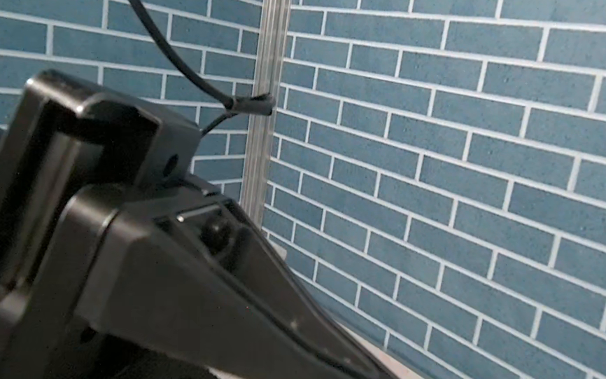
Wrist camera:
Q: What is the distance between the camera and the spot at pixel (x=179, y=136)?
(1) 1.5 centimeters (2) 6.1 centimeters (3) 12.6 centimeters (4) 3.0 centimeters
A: (3)
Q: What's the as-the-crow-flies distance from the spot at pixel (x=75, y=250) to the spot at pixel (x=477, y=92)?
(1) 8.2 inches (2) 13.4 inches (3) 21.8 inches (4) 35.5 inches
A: (3)
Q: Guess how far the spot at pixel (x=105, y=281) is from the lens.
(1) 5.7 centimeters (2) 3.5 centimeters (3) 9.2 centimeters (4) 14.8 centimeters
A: (3)
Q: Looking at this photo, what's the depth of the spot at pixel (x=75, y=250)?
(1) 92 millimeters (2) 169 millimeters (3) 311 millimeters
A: (1)
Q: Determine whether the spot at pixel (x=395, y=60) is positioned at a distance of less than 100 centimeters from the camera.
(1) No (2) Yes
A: (2)
